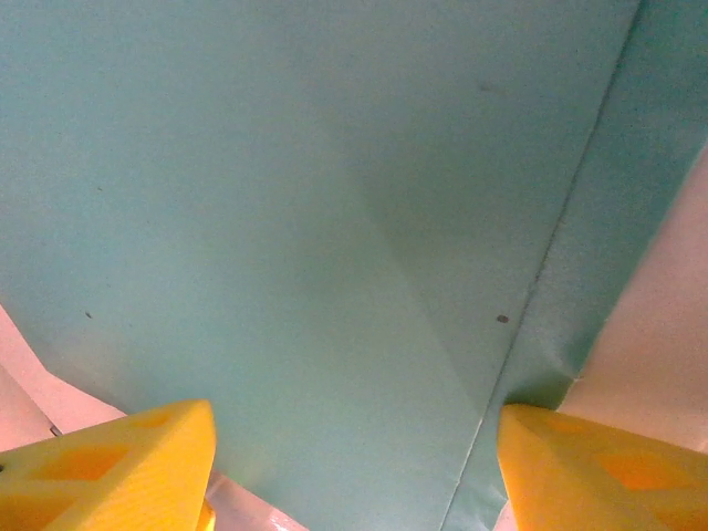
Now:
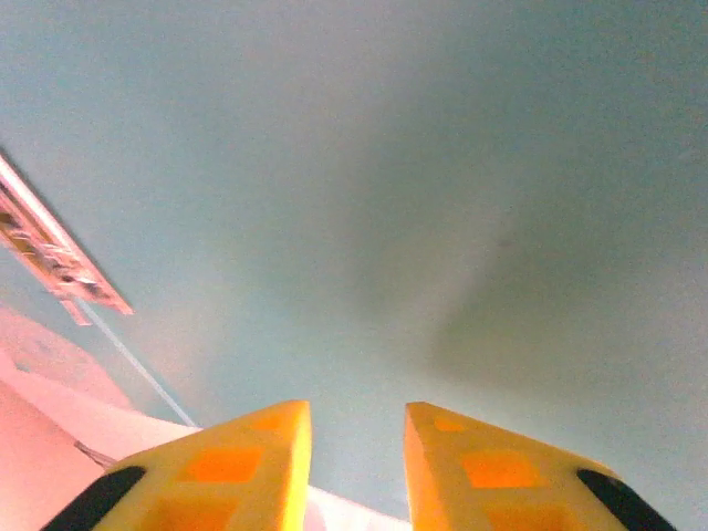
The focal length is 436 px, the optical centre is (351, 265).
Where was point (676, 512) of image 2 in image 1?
out of view
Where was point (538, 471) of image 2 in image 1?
on the gripper
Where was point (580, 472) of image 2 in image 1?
on the gripper
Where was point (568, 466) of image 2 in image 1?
on the gripper
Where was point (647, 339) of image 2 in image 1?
out of view
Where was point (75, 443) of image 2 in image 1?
[51, 424]
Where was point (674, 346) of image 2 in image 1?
out of view
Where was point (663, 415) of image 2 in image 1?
out of view
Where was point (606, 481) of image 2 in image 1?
on the gripper
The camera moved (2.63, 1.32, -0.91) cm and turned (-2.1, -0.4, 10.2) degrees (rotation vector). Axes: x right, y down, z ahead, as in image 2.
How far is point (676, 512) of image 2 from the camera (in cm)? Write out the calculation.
Same point in image 1: out of view, so can't triangulate
Depth: about 10.8 cm
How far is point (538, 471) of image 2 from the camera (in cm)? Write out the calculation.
Same point in image 1: it moves with the camera, so can't triangulate
Depth: about 6.3 cm
